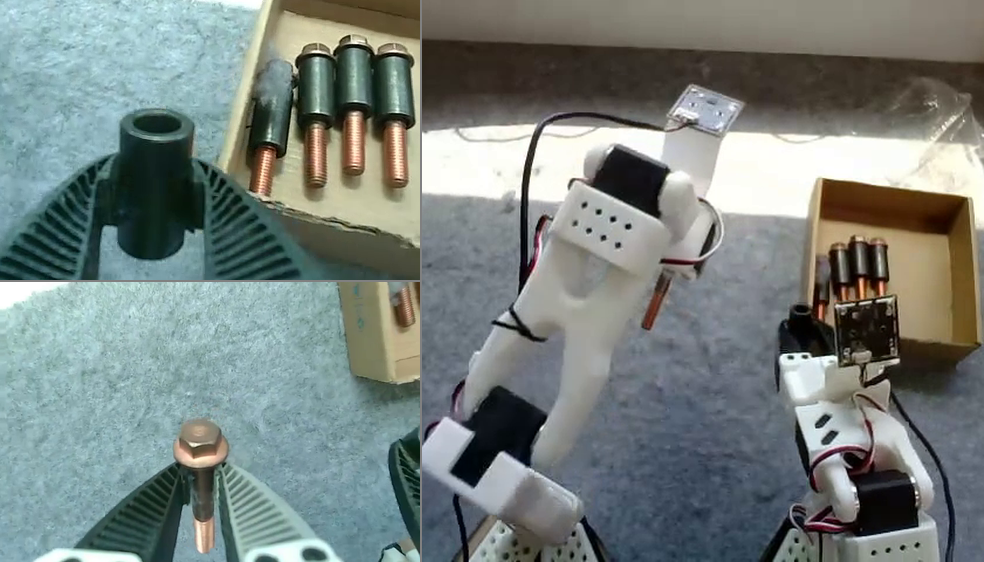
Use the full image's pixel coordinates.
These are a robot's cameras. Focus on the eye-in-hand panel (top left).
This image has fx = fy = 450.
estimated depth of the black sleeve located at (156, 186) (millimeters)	110
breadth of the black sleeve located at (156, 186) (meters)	0.021
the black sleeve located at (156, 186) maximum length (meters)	0.039
